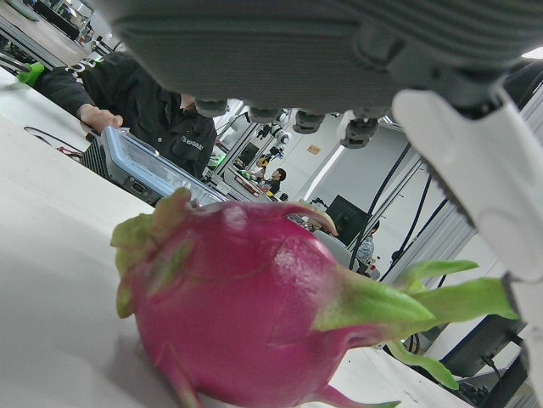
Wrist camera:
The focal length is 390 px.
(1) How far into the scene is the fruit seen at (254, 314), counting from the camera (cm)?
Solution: 16.6
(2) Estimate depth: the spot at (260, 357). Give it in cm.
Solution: 16.8
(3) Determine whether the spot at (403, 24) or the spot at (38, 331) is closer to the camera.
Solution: spot at (403, 24)
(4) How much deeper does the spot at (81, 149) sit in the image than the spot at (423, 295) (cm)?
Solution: 62.1
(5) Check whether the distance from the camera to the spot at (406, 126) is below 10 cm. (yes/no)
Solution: Yes.
